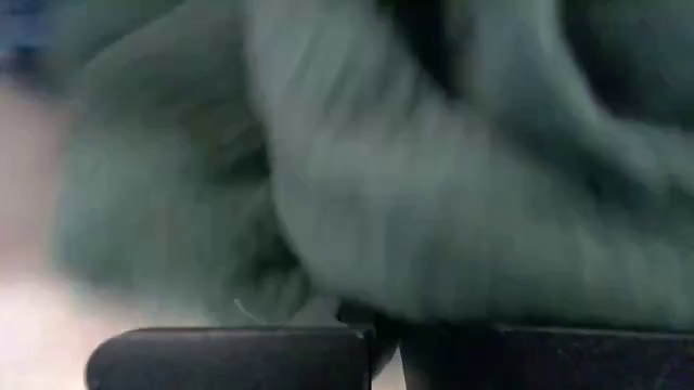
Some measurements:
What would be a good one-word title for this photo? Fabric
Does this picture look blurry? Yes, quite blurry
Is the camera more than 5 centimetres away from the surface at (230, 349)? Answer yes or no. no
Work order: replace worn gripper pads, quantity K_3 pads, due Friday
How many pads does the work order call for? K_3 pads
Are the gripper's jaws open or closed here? Almost fully closed
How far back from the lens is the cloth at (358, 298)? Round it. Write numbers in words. seven centimetres
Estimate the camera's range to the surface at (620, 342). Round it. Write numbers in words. three centimetres
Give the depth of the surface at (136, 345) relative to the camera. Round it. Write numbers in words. three centimetres
